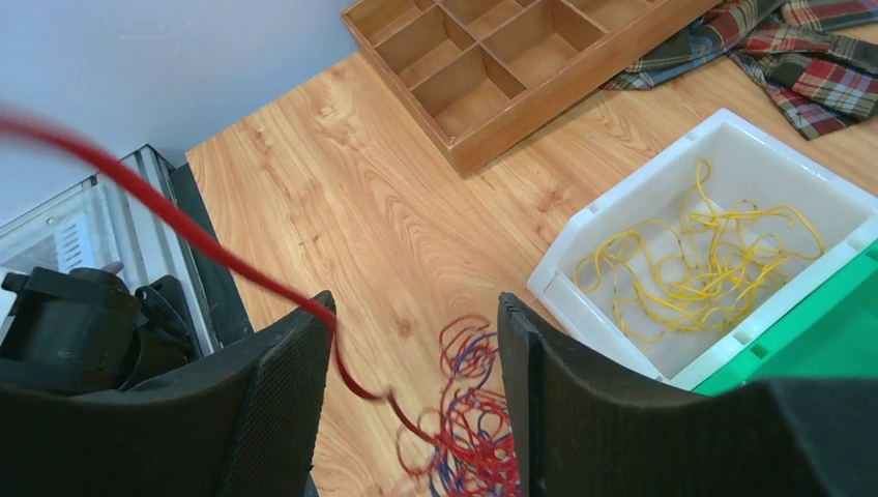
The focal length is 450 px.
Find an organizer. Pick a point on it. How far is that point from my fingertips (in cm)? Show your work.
Where the fingertips would meet: at (417, 304), depth ≈ 14.9 cm
Organizer: at (766, 175), depth ≈ 30.1 cm
Ahead = object depth - fingertip depth = 30.1 - 14.9 = 15.2 cm
Right of the fingertips ≈ 23.3 cm
Down from the fingertips ≈ -6.8 cm
Distance = √(ahead² + right² + down²) = √(15.2² + 23.3² + (-6.8)²) = 28.6 cm
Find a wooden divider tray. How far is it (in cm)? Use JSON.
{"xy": [489, 64], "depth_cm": 43.2}
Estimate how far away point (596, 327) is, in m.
0.29
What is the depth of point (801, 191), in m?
0.29
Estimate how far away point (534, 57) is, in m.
0.46
